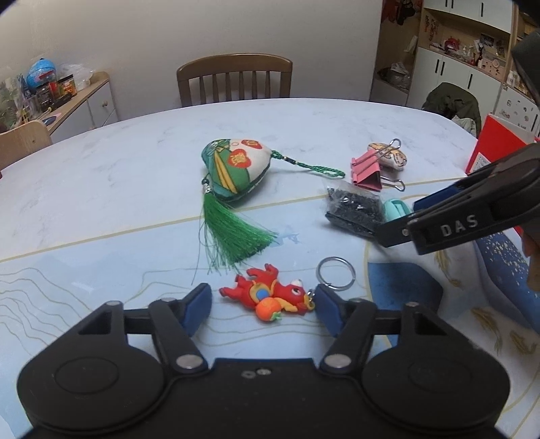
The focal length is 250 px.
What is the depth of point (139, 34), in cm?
67.1
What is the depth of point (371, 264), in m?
0.18
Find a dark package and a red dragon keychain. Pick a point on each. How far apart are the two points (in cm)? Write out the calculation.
Dark package: at (355, 209), depth ≈ 20.1 cm
Red dragon keychain: at (263, 294), depth ≈ 15.2 cm
Gap in the image plane ≈ 9.5 cm
Depth gap = 20.1 - 15.2 = 4.9 cm
Straight-line distance = √(gap in the image plane² + depth gap²) = √(9.5² + 4.9²) = 10.7 cm
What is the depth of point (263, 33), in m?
0.82
